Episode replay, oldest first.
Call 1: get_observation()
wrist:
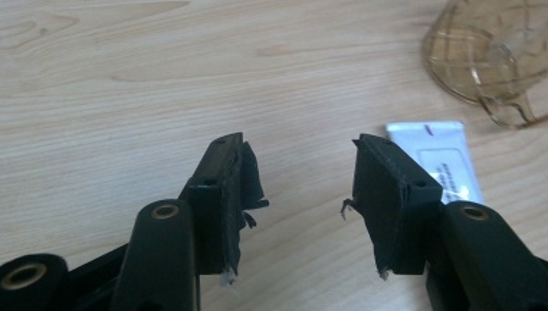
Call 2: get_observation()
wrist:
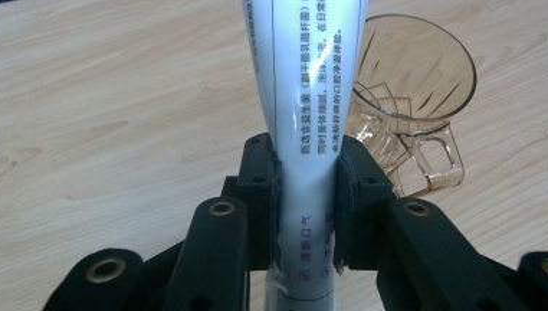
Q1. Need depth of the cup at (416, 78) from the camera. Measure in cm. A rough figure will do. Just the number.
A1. 23

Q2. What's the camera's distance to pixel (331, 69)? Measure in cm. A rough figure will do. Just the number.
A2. 8

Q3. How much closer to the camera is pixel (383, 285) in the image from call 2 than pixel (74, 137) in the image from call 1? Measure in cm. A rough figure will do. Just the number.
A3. 9

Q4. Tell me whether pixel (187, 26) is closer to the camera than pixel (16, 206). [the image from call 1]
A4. no

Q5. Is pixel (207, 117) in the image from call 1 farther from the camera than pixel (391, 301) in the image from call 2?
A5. yes

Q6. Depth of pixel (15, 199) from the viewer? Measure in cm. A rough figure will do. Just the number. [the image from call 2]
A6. 24

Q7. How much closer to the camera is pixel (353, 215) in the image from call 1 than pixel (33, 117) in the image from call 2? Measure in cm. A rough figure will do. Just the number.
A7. 10

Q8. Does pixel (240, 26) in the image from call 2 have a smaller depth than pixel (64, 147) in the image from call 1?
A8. no

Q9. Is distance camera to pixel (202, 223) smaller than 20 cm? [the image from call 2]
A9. yes

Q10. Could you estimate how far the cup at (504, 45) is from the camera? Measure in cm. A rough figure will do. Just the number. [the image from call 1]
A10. 17

